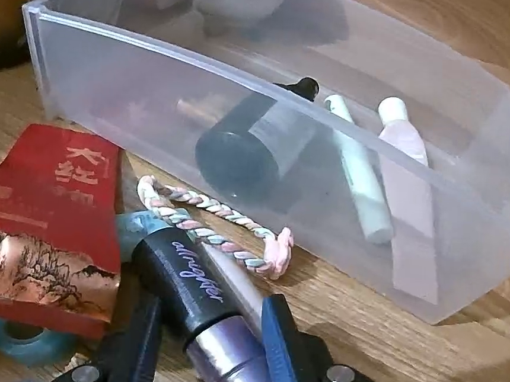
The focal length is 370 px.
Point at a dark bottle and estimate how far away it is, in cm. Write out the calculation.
Location: (249, 150)
Endpoints: (220, 120), (285, 173)
Apparent size = sqrt((285 - 220)^2 + (173 - 120)^2) = 84 px
Actual size ≈ 3.3 cm
Distance = focal length * actual size / apparent size = 370 * 3.3 / 84 = 14.5 cm
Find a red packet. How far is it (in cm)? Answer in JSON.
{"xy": [31, 246], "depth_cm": 9.5}
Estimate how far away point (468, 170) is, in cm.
20.4
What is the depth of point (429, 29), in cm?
27.2
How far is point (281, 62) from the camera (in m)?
0.268
